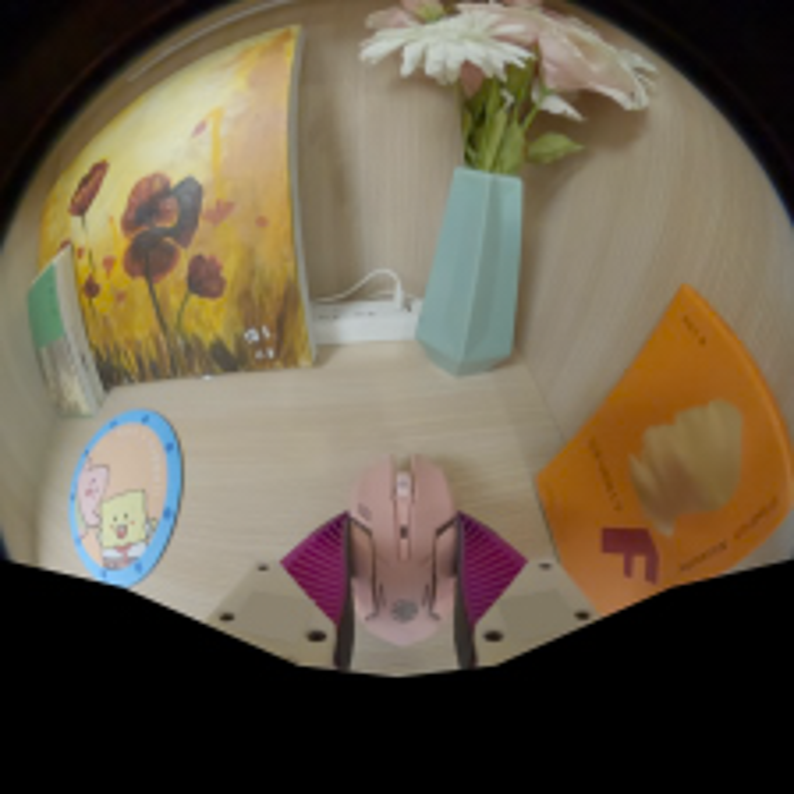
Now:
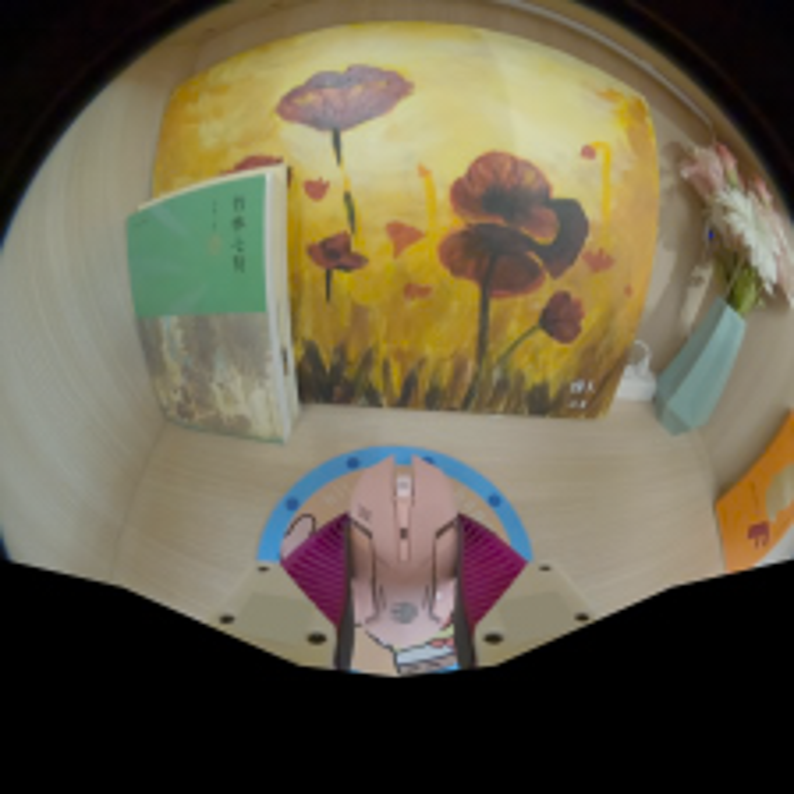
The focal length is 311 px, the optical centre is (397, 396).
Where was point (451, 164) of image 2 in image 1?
[120, 206]
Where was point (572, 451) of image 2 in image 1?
[258, 403]
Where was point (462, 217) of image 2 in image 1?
[128, 237]
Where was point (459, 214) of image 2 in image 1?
[126, 236]
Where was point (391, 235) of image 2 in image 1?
[105, 266]
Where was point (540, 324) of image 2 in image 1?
[190, 289]
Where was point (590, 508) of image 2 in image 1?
[250, 461]
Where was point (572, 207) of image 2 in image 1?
[187, 183]
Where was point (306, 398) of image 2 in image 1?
[106, 383]
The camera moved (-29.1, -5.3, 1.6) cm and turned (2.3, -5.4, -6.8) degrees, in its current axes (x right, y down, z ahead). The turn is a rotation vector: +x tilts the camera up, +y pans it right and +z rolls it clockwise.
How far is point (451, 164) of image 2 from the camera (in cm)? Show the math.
In image 1: (120, 206)
Lens distortion: too large to triangulate
Estimated depth ~ 18.0 cm
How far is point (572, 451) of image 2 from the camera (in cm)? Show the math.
In image 1: (258, 403)
Lens distortion: too large to triangulate
Estimated depth ~ 28.1 cm
